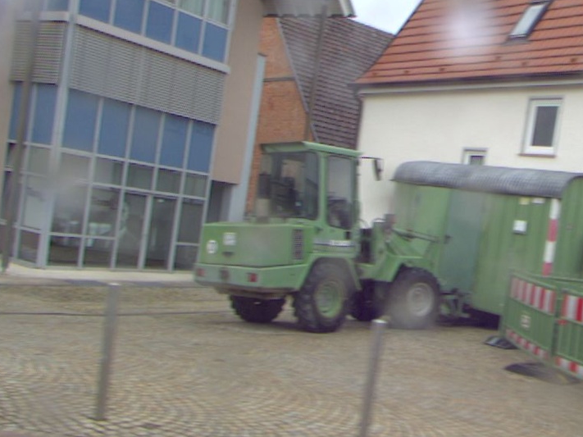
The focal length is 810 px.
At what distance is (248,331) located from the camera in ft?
37.7

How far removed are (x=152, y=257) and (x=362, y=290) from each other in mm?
16248

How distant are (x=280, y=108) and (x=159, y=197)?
16.9 metres

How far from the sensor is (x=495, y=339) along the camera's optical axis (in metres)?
12.2

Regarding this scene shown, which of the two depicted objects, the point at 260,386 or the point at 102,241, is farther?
the point at 102,241

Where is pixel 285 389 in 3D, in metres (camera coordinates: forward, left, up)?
(7.40, 0.04, -1.49)

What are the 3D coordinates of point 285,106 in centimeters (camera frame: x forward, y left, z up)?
(3975, 11, 508)

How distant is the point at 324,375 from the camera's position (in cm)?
819

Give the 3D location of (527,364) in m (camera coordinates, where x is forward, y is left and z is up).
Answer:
(8.73, -2.65, -1.57)

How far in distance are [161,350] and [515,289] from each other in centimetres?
483

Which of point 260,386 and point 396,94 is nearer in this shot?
point 260,386

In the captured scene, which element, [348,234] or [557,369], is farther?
[348,234]

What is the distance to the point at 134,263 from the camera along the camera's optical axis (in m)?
27.1

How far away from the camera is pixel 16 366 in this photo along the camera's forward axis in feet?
25.0

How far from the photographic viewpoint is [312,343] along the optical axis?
10604 millimetres

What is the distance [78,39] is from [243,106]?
8.26 meters

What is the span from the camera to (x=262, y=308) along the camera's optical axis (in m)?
12.6

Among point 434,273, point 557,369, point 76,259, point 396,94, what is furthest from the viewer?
point 76,259

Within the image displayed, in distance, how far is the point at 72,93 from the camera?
2193cm

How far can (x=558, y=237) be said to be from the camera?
39.7 ft

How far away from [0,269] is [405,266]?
12.2 meters

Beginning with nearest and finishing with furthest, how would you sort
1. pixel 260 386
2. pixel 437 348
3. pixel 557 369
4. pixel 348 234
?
1. pixel 260 386
2. pixel 557 369
3. pixel 437 348
4. pixel 348 234

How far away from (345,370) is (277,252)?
2.78 m
